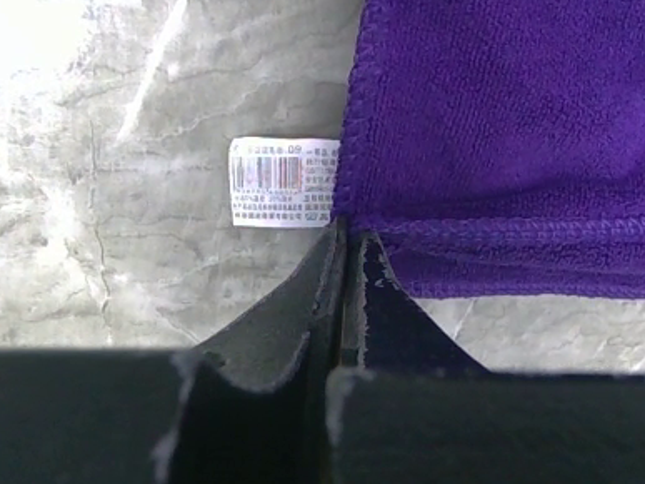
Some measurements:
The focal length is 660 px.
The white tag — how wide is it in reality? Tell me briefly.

Maybe 2.4 cm.

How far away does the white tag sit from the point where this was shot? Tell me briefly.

Maybe 15.1 cm.

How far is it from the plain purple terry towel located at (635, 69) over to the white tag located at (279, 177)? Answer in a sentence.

I get 8.9 cm.

